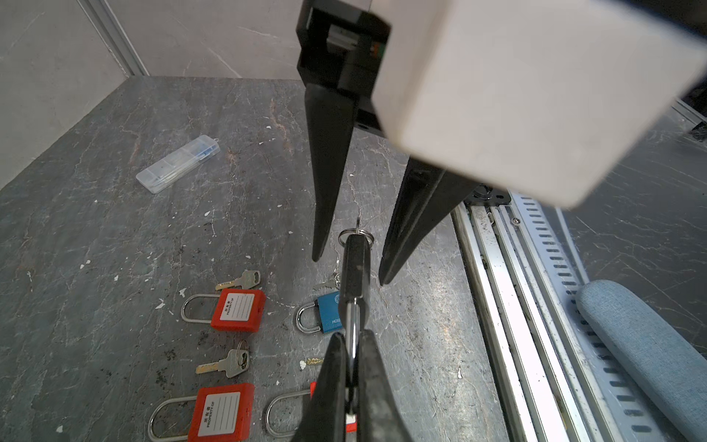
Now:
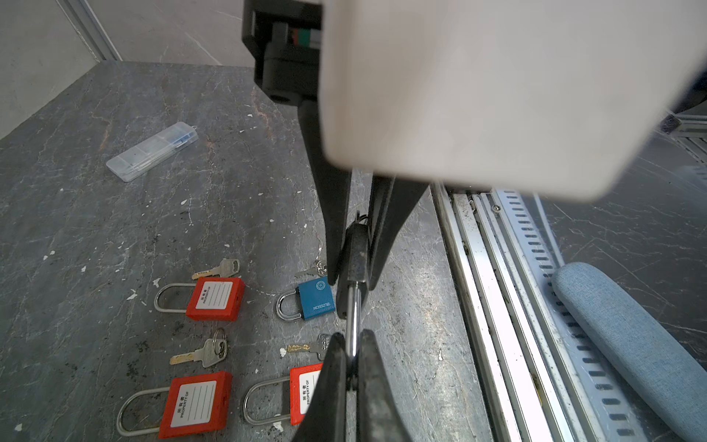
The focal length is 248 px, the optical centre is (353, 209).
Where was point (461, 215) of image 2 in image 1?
[479, 228]
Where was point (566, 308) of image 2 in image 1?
[592, 328]
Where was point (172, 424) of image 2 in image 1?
[199, 433]
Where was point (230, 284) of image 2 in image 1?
[252, 296]
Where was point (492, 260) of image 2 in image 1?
[512, 275]
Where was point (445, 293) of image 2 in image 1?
[463, 308]
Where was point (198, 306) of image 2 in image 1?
[222, 317]
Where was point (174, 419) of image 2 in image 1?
[201, 428]
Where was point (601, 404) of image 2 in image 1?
[631, 431]
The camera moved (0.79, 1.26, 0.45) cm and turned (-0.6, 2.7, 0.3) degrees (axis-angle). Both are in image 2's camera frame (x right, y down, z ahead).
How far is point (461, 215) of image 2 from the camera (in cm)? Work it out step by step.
Match in image 1: (479, 228)
Lens distortion: small
Without the rotation = (479, 228) rotated by (0.6, -2.7, -0.3) degrees = (465, 224)
Disparity in y = 224 - 215 = 9 px, too small to triangulate
Estimated depth ≈ 36.3 cm
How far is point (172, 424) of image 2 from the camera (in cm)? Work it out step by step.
Match in image 1: (199, 433)
Lens distortion: small, but non-square pixels can throw off triangulation
Estimated depth ≈ 20.1 cm
